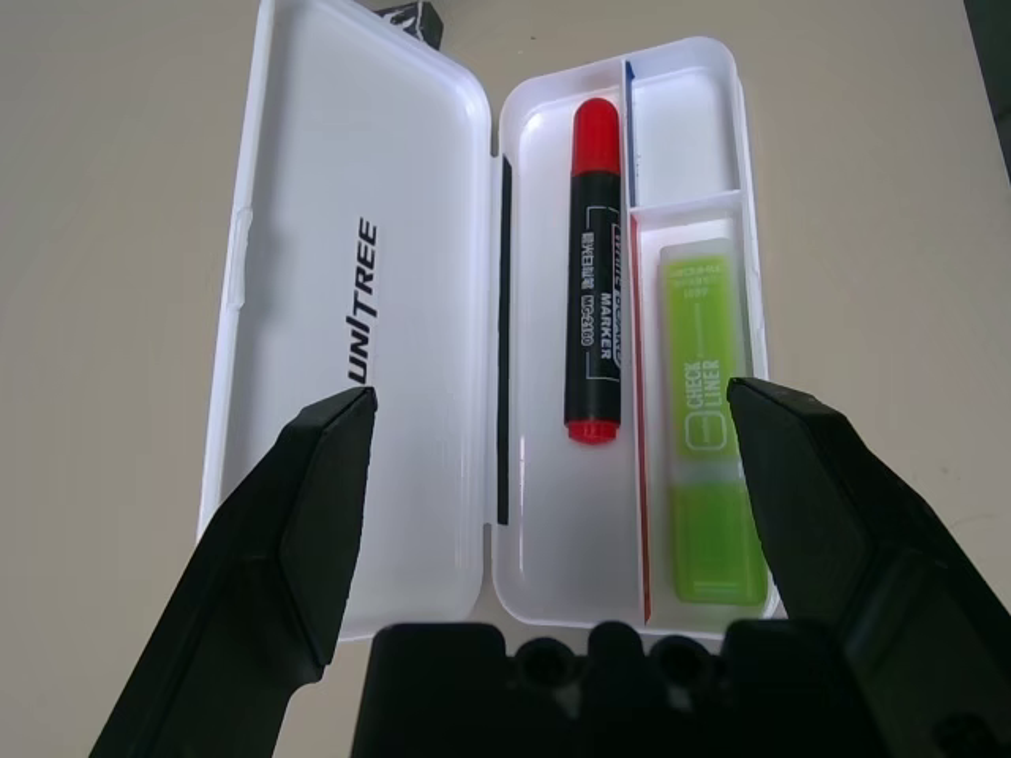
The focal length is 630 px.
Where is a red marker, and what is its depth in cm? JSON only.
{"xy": [594, 212], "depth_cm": 21.3}
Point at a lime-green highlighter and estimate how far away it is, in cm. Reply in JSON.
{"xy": [717, 551], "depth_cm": 17.7}
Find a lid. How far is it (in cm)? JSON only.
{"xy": [359, 283], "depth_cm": 19.5}
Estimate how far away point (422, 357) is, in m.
0.205
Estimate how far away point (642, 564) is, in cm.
18.8
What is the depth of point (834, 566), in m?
0.081
